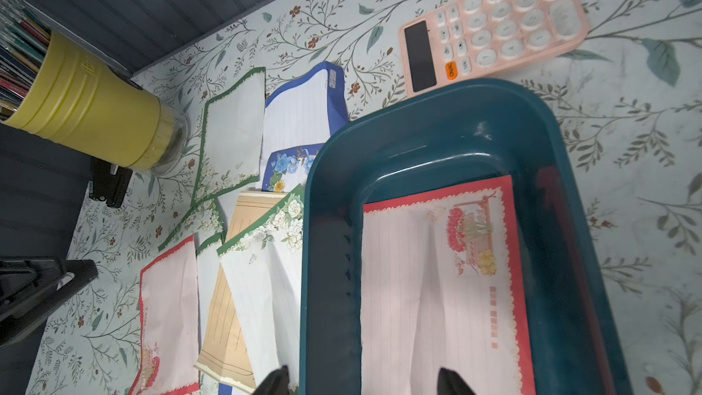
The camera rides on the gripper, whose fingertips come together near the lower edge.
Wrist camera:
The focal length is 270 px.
(1) Gripper vs the pink calculator in the camera picture: move up or move down to point straight at it?
Solution: It has to go up to point at the pink calculator.
(2) By how much, and which way, is the stationery paper seen at x=441, y=275 off to the side of the gripper (cm)? Round it.
Solution: For the stationery paper seen at x=441, y=275: 6 centimetres right.
(3) What is the depth gap between the gripper fingertips and the pink calculator, along the approach direction only (cm)? Round it.
Solution: Looks like 21 centimetres.
(4) Is the pink calculator leftward or rightward of the gripper?
Solution: Should be right.
(5) Measured only along the gripper's pointing direction, how far away from the fingertips is the stationery paper seen at x=441, y=275 (cm)? Round it.
Solution: About 11 centimetres along the axis.
